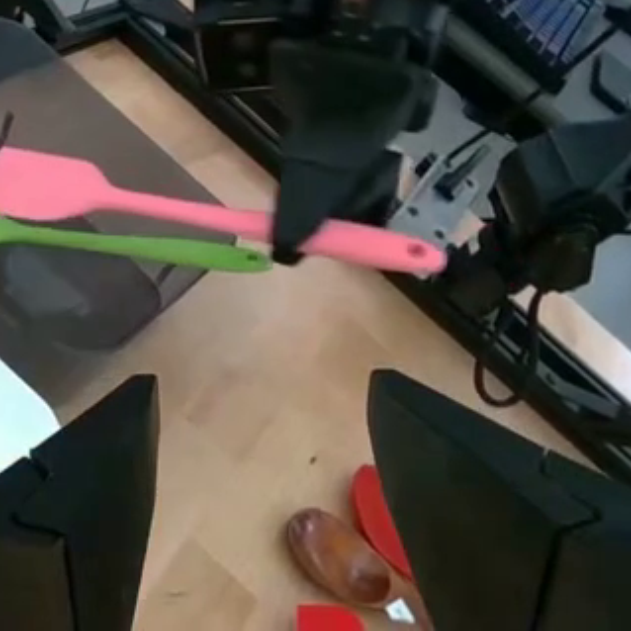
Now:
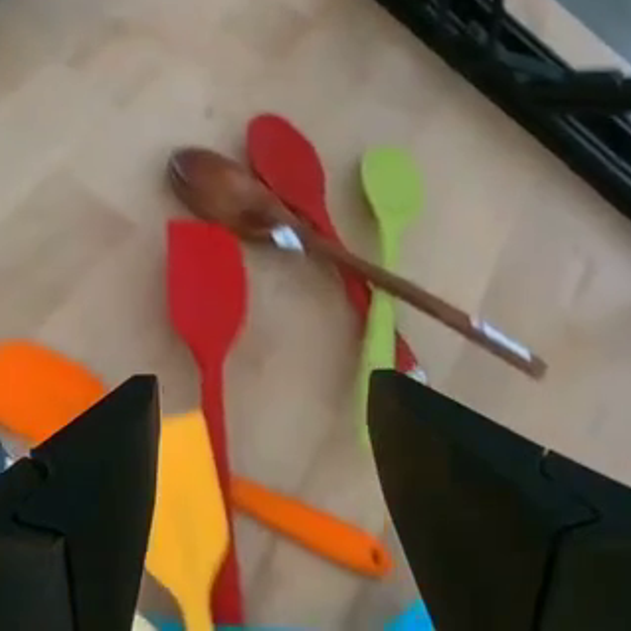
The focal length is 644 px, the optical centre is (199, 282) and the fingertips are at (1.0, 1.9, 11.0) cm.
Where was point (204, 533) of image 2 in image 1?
out of view
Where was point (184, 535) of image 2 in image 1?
out of view
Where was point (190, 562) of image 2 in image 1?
out of view
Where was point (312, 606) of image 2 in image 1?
out of view
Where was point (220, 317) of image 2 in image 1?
out of view
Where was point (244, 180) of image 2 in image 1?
[354, 542]
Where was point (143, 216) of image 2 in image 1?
[265, 590]
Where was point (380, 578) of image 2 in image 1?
out of view
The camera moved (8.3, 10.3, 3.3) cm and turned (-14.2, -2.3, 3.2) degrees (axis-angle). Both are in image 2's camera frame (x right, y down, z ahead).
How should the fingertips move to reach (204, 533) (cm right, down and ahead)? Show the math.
Same point in image 1: out of view, so can't triangulate
Depth by eye: about 23.8 cm
Right of the camera = (x - centre x) * depth / focal length = (204 - 199) * 23.8 / 644 = 0.2 cm
Down from the camera = (y - centre y) * depth / focal length = (533 - 282) * 23.8 / 644 = 9.3 cm
Offset = (right, down, depth) - fingertips = (0.2, 9.3, 23.8) - (1.0, 1.9, 11.0) = (-0.8, 7.4, 12.8) cm
Between the fingers? no
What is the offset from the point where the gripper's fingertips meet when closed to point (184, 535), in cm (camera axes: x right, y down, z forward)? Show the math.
Same point in image 1: out of view, so can't triangulate
Depth by eye: about 23.5 cm
Right of the camera = (x - centre x) * depth / focal length = (184 - 199) * 23.5 / 644 = -0.5 cm
Down from the camera = (y - centre y) * depth / focal length = (535 - 282) * 23.5 / 644 = 9.2 cm
Offset = (right, down, depth) - fingertips = (-0.5, 9.2, 23.5) - (1.0, 1.9, 11.0) = (-1.5, 7.3, 12.5) cm
Between the fingers? no
